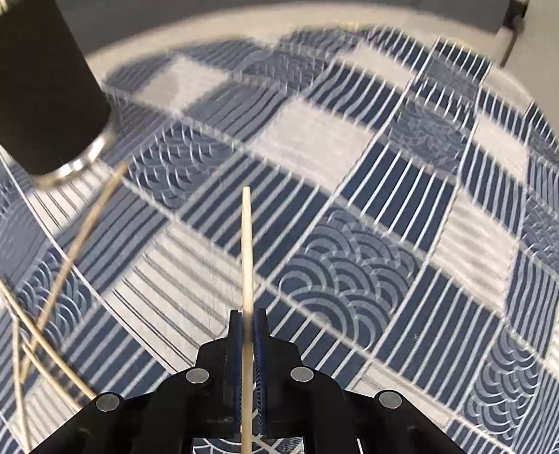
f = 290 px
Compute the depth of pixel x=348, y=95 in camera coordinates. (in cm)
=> 25 centimeters.
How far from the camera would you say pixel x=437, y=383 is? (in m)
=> 0.14 meters.
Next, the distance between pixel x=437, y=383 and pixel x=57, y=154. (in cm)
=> 34 centimeters.
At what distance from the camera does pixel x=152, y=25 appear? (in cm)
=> 31 centimeters.
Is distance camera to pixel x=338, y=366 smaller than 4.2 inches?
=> No.
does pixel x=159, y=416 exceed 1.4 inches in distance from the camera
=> Yes.
